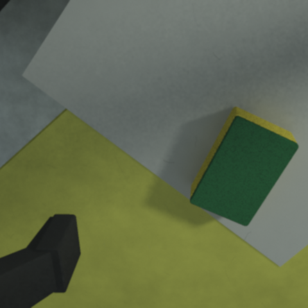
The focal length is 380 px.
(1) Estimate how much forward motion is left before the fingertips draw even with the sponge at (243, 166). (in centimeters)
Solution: About 20.9 centimeters, forward only.
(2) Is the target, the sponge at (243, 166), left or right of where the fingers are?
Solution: Right, I think.
